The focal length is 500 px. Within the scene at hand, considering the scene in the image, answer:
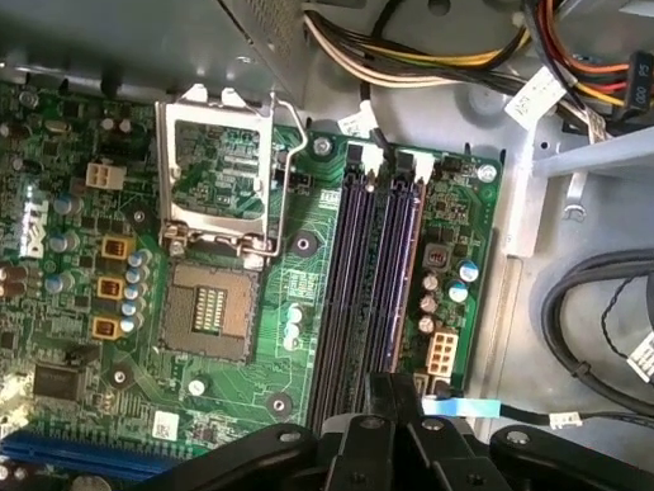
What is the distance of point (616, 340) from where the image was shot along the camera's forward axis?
22.8 centimetres

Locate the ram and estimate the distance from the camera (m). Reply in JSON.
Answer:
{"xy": [402, 270], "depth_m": 0.211}

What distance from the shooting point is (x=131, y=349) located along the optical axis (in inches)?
9.23

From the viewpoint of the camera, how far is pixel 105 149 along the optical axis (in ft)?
0.719

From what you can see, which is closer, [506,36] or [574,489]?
[574,489]

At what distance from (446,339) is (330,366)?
0.052 metres

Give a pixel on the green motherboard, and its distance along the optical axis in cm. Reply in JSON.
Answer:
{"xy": [76, 360], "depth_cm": 22.8}

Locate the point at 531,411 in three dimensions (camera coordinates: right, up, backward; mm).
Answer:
(95, -77, -226)

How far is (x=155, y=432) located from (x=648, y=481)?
8.23 inches

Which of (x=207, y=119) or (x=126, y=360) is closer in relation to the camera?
(x=207, y=119)

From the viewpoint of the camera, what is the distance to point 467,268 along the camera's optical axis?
21.0 cm

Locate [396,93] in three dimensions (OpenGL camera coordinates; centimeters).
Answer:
(3.1, 6.8, -22.4)

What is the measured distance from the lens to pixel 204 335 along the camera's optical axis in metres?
0.228

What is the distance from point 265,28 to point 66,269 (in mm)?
152

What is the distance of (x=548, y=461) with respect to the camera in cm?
9.8

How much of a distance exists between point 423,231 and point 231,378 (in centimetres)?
11.0

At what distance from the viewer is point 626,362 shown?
227 mm

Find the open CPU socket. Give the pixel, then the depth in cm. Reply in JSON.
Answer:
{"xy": [209, 311], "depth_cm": 22.9}

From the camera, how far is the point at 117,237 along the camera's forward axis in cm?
22.3
